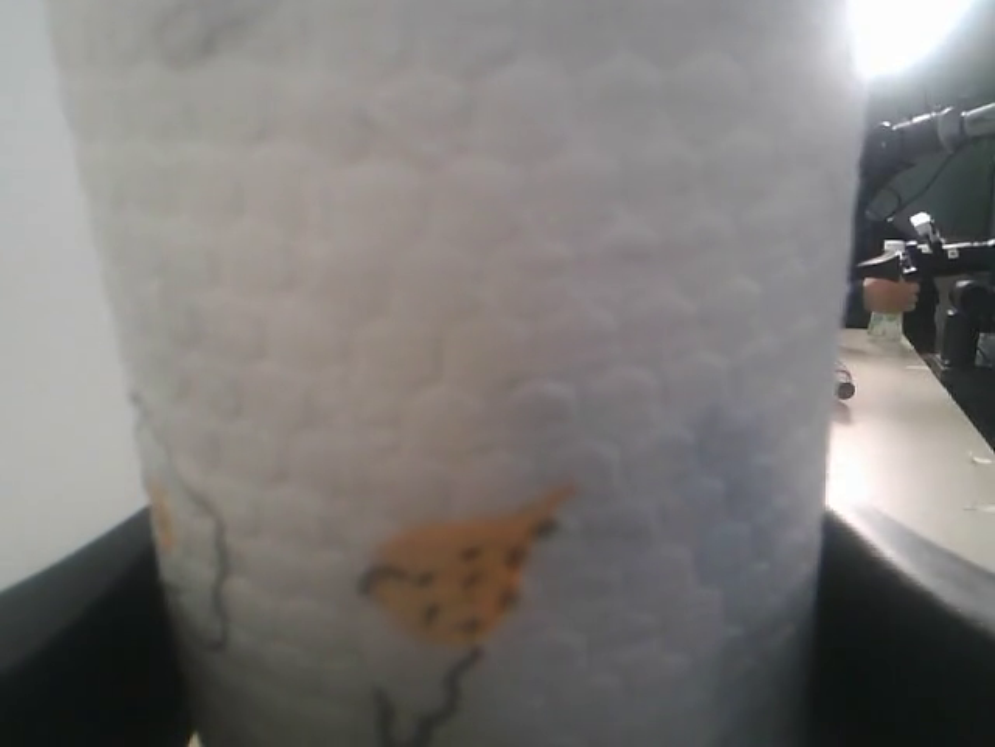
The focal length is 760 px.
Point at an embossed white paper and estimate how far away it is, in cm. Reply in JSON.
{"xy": [482, 388], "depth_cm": 5.9}
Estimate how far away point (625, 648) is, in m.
0.065
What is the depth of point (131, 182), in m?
0.062
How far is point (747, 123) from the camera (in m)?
0.059
